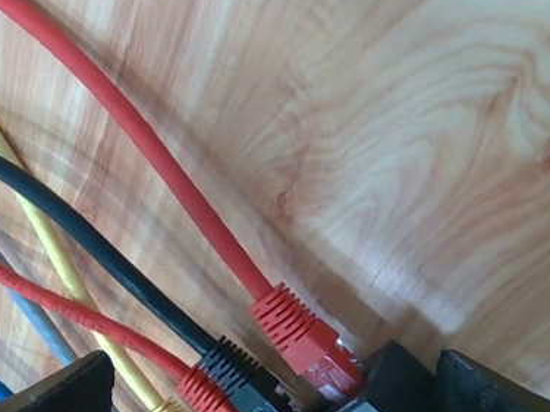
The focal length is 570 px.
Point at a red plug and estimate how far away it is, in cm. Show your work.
Location: (301, 335)
Opposite edges: (288, 365), (328, 325)
Size in pixels = √((328 − 288)² + (365 − 325)²) = 57 px
Real size ≈ 1.5 cm
Depth = focal length × real size / size in pixels = 570 × 1.5 / 57 = 15.0 cm
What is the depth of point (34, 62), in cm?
15.9
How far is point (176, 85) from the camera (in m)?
0.14
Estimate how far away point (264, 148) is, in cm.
14.1
